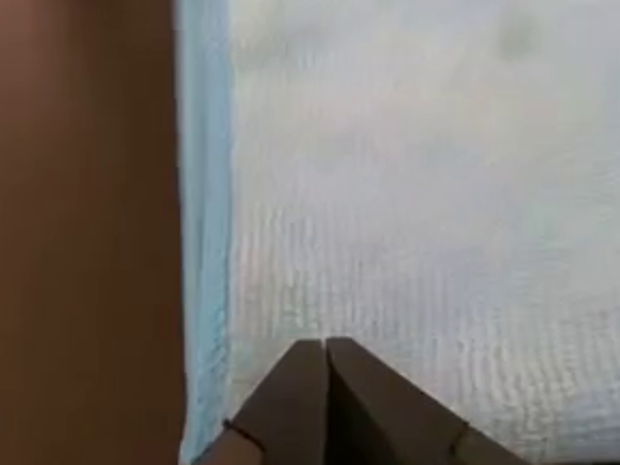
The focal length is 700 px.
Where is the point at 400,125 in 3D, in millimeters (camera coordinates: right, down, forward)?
(19, -23, 152)

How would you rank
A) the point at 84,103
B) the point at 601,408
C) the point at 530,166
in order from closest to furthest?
1. the point at 601,408
2. the point at 530,166
3. the point at 84,103

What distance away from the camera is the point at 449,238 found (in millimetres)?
136

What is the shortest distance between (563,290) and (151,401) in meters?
0.078

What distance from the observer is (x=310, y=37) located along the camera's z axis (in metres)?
0.168

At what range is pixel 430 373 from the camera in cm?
12.3

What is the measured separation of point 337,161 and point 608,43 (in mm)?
64

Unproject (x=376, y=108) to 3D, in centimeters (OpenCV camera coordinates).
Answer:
(1.4, -2.7, 15.5)

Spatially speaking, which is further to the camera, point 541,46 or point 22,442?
point 541,46

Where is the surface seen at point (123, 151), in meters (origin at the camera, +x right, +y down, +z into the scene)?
(-0.044, -0.019, 0.162)

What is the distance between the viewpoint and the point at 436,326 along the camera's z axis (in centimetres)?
12.7

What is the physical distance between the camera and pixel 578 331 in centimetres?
12.4

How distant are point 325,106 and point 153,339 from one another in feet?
0.209

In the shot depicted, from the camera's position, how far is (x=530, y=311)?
0.127 metres

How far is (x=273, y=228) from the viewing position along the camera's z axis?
0.142 metres

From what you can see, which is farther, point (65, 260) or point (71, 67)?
point (71, 67)

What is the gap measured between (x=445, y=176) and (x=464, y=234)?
0.046 feet

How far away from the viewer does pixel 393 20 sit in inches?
6.60

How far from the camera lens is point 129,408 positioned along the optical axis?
128 mm

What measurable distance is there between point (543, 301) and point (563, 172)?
0.094 ft

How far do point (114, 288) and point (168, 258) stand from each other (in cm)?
1.3

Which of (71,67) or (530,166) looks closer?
(530,166)

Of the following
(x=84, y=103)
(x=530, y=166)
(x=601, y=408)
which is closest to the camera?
(x=601, y=408)
